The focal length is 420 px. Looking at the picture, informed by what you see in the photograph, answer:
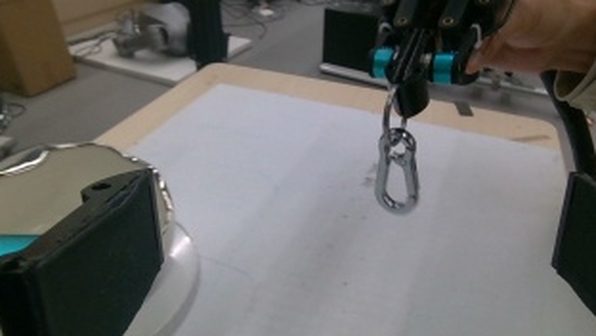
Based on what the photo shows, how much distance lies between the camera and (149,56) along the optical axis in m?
2.30

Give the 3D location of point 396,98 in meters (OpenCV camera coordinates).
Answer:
(0.048, -0.034, 0.199)

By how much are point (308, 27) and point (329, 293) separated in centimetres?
274.7

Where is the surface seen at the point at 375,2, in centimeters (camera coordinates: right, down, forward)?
(61.0, -130.0, 322.2)

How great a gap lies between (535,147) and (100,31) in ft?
9.13

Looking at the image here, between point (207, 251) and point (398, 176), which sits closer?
point (207, 251)

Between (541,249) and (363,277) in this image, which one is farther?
(541,249)

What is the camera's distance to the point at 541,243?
0.39 metres

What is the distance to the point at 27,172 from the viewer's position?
29.1 cm

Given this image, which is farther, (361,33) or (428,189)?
(361,33)

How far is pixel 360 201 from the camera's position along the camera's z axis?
43.4 centimetres

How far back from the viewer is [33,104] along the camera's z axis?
1936mm

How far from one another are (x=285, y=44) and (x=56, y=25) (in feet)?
4.01

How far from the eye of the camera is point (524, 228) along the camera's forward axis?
40.2 cm

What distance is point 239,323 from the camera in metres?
0.32

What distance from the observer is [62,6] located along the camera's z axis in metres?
2.49

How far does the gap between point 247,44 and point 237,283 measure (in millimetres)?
2356
